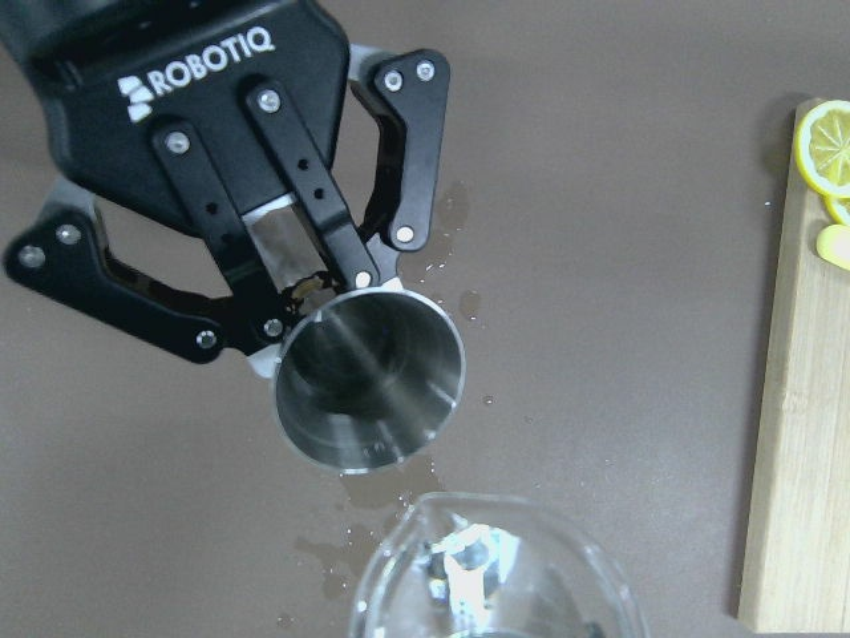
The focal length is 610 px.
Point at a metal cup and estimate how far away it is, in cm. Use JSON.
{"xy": [369, 371], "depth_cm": 17.4}
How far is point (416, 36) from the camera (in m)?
0.339
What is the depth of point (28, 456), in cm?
30.6
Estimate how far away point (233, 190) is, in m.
0.171
